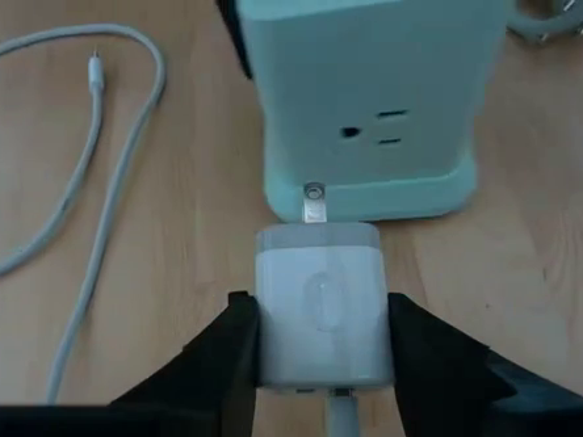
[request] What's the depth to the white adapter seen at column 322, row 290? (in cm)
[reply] 9.8
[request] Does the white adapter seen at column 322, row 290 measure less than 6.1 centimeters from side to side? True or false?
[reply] True
